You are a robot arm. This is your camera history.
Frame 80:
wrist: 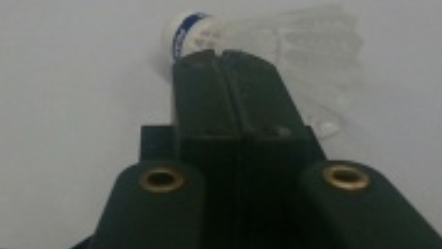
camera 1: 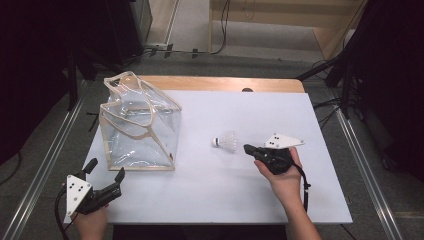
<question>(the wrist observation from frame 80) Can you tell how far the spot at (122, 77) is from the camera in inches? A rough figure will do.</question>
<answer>9 in</answer>
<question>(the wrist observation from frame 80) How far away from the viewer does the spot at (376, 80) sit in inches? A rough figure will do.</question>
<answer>9 in</answer>
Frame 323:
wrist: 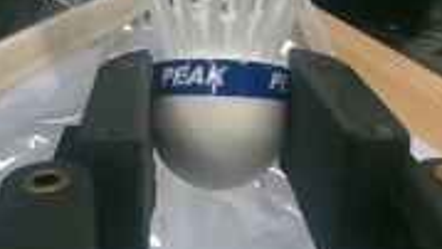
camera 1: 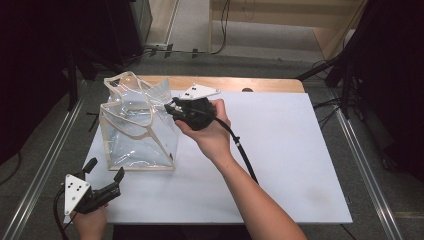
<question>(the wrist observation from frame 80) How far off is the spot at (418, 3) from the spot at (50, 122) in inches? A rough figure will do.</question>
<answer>7 in</answer>
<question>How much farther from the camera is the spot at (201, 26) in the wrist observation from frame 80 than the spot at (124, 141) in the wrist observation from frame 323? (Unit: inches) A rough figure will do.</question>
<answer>6 in</answer>
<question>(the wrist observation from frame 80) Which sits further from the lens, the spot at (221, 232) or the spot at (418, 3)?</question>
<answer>the spot at (418, 3)</answer>
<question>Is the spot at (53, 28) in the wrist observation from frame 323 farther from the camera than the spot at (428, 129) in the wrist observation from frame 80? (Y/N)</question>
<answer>N</answer>
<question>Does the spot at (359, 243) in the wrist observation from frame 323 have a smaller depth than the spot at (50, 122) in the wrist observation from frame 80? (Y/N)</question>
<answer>Y</answer>
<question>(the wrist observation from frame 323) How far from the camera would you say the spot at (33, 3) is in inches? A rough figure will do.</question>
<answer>11 in</answer>
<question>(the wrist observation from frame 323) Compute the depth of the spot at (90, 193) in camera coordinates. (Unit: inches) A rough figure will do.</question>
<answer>3 in</answer>
